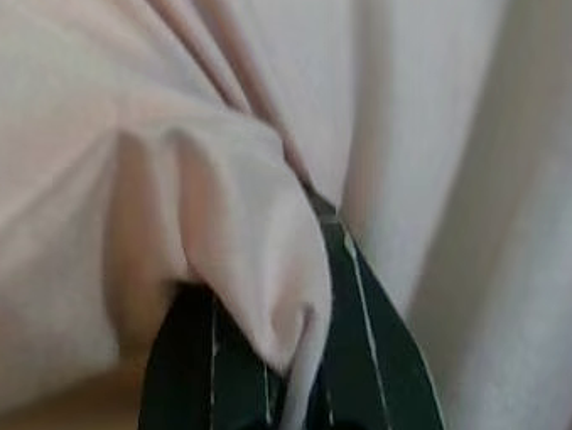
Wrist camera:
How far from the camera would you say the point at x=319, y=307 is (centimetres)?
7.6 cm

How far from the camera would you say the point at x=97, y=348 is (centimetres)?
8.1 cm

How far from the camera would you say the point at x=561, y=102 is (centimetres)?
10.7 cm

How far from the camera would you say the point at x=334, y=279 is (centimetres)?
8.0 cm

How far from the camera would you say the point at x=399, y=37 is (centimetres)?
11.0 cm

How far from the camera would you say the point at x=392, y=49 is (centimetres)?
11.0 cm

